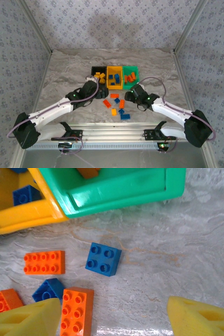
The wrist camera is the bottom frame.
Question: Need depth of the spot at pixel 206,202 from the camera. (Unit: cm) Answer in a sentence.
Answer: The spot at pixel 206,202 lies at roughly 13.8 centimeters from the camera.

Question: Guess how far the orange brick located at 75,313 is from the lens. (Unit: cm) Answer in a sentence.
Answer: The orange brick located at 75,313 sits 15.3 centimeters from the camera.

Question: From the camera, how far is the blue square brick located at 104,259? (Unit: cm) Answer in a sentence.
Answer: The range from the camera to the blue square brick located at 104,259 is 15.0 centimeters.

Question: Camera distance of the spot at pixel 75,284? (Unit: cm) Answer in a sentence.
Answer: The z-distance from the camera to the spot at pixel 75,284 is 18.0 centimeters.

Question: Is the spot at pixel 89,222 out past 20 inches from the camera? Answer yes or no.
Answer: no

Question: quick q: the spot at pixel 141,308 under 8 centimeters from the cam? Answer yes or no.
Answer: no

